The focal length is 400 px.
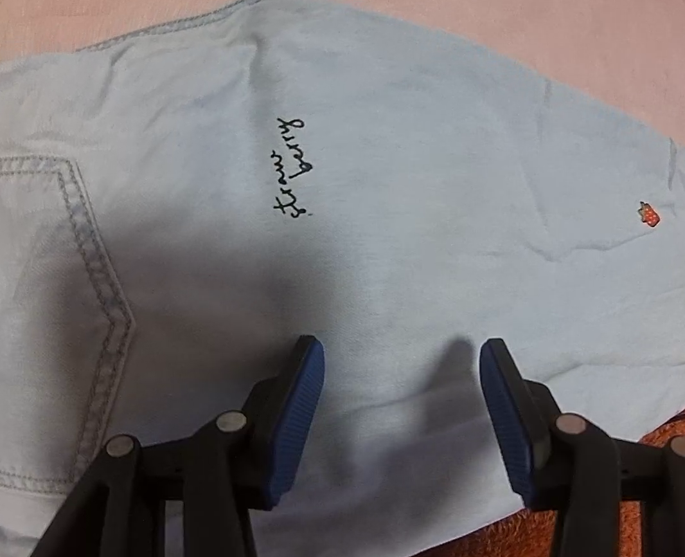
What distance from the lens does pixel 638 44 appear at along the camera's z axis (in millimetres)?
217

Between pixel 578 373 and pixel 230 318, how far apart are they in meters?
0.128

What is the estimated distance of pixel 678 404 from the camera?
14.9cm

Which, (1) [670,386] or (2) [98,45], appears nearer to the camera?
(2) [98,45]

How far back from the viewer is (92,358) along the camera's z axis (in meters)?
0.091

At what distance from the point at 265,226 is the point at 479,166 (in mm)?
79

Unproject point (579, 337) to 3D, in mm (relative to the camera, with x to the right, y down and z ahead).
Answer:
(92, 25, 135)

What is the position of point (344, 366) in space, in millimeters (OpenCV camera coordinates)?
(0, 26, 115)

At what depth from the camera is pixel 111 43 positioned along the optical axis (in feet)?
0.339

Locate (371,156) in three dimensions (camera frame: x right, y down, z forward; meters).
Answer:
(0.009, -0.039, 0.123)

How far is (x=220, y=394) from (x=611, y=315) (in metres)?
0.154

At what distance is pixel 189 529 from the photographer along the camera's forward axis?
52 mm

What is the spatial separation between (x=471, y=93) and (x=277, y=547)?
0.178m

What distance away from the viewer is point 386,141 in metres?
0.125

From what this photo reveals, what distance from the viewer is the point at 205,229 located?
0.343ft

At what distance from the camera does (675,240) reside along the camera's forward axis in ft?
0.554

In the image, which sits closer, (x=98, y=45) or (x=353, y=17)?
(x=98, y=45)

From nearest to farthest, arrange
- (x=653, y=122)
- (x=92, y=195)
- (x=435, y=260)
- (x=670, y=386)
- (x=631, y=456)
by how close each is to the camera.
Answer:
1. (x=631, y=456)
2. (x=92, y=195)
3. (x=435, y=260)
4. (x=670, y=386)
5. (x=653, y=122)

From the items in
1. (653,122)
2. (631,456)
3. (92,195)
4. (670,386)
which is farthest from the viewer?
(653,122)

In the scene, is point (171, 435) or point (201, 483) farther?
point (171, 435)

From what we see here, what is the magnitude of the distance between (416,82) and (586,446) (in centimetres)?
13.0

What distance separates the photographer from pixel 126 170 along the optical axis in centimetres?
10.0

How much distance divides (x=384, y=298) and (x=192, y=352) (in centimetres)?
5.8
